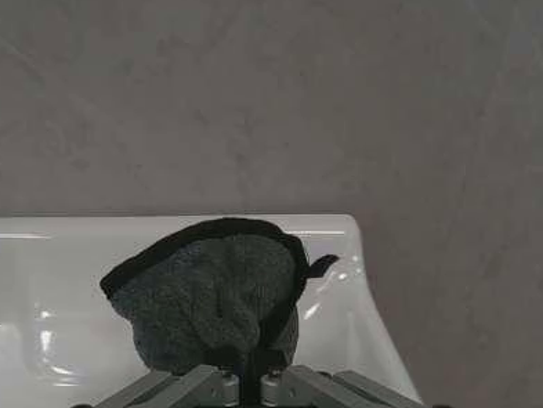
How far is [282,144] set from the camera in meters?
0.35

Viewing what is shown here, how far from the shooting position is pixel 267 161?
355mm

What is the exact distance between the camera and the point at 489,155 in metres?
0.38

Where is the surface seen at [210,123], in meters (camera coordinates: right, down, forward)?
(-0.039, -0.049, 0.337)

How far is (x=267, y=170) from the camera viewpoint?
1.176 feet

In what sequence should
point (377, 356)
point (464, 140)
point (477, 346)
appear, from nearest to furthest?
point (377, 356), point (464, 140), point (477, 346)

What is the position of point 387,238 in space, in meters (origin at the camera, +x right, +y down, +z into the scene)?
(0.081, 0.025, 0.398)

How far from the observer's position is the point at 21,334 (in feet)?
1.09

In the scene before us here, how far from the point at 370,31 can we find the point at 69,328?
0.847 feet

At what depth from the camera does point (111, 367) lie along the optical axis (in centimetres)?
32.4

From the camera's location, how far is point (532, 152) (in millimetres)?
382

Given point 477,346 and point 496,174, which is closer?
point 496,174

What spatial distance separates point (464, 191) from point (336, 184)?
0.299 feet

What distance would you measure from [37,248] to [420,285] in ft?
0.92

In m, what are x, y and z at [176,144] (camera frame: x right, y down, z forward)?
(-0.061, -0.037, 0.340)

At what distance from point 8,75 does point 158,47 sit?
8.8 centimetres

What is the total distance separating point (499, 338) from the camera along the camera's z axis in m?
0.46

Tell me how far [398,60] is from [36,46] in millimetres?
210

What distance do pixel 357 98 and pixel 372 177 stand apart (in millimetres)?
57

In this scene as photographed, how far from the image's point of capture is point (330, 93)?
340mm

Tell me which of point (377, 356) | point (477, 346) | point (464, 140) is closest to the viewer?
point (377, 356)

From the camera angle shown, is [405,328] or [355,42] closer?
[355,42]
